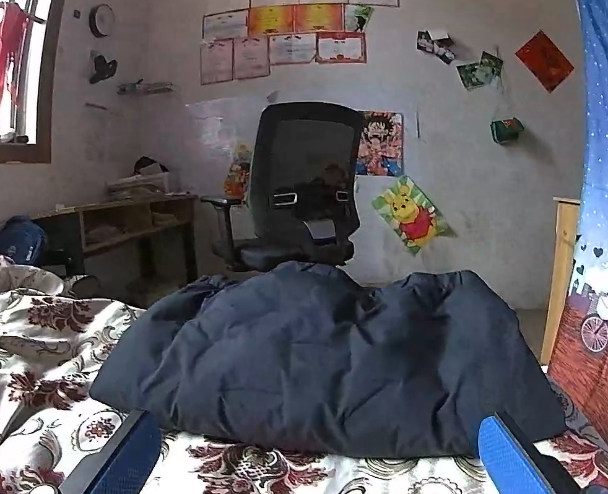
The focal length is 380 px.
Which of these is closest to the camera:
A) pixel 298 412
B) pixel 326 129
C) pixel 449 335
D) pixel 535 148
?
pixel 298 412

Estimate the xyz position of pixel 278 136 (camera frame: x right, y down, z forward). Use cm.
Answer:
(-8.0, -34.9, 116.2)

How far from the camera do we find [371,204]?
6.638ft

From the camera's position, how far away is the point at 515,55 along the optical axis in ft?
5.899

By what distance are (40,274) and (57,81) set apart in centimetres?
103.8

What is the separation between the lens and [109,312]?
72.4 centimetres

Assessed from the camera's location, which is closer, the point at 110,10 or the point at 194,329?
the point at 194,329

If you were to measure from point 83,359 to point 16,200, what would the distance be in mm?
964

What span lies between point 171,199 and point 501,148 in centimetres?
176.4

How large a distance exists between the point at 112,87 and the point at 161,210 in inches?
31.01

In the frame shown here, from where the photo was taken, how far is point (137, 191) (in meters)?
1.704

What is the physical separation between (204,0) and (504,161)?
78.57 inches

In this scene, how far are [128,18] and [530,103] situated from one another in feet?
7.778

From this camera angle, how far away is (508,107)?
6.081 feet

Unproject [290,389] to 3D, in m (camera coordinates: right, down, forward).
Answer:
(-0.014, 0.131, 0.336)

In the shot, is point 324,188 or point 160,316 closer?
point 160,316

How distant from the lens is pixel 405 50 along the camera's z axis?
1875mm

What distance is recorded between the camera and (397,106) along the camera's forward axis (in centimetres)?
193.2

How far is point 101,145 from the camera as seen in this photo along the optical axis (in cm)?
170.8

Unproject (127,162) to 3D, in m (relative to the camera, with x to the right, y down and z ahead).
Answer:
(-0.992, -0.504, 1.957)

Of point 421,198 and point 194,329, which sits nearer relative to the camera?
point 194,329

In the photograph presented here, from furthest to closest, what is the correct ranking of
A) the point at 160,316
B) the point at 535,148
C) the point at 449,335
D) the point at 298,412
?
the point at 535,148 → the point at 160,316 → the point at 449,335 → the point at 298,412

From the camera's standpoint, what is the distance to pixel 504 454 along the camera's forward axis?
81 mm
